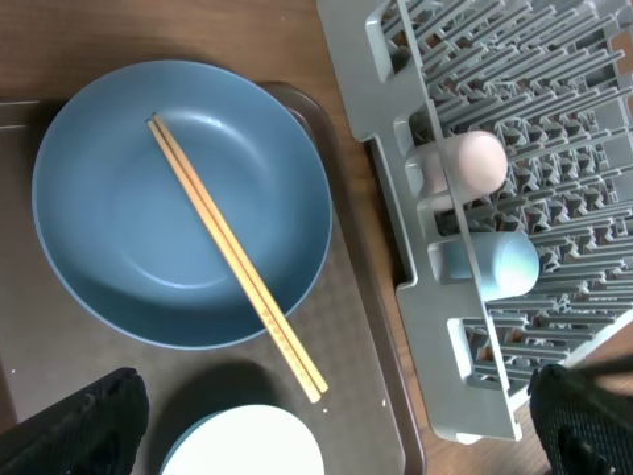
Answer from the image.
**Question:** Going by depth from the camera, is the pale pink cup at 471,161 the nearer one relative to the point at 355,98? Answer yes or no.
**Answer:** yes

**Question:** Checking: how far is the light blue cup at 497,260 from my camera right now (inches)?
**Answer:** about 14.4 inches

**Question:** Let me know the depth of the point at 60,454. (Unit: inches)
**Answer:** about 2.7 inches

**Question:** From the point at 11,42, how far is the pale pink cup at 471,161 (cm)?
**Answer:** about 35.6 centimeters

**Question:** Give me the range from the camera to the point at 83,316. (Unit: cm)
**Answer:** about 29.7 centimeters

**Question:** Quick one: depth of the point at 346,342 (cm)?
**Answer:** about 39.5 centimeters

